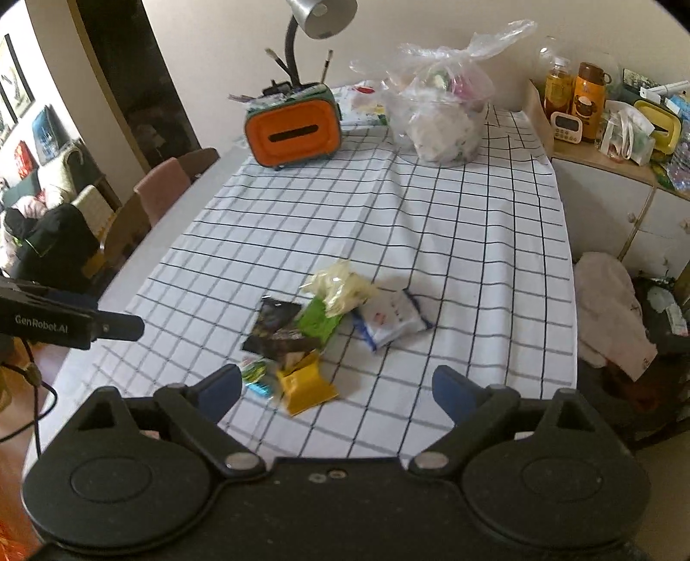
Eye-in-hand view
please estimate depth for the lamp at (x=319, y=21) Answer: Approximately 50.5 cm
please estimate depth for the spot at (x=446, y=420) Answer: Approximately 29.6 cm
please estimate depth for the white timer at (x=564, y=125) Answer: Approximately 50.4 cm
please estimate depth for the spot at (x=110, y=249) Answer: Approximately 65.2 cm
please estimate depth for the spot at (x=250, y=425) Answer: Approximately 33.2 cm
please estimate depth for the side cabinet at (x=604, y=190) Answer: Approximately 50.6 cm
